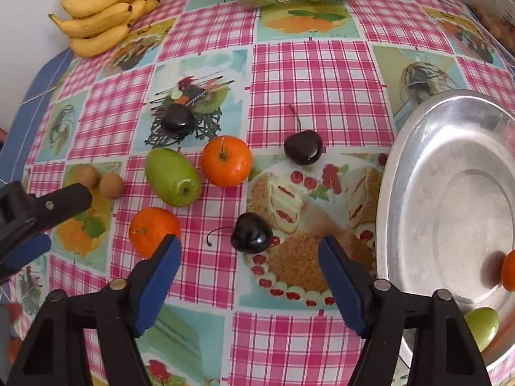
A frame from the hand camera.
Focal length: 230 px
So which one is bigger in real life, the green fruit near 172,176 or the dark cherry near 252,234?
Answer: green fruit
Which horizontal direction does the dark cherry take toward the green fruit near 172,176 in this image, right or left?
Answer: left
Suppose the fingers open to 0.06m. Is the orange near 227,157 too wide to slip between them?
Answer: no
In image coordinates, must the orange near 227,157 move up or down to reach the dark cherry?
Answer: down
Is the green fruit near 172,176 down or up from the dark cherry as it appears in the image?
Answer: up
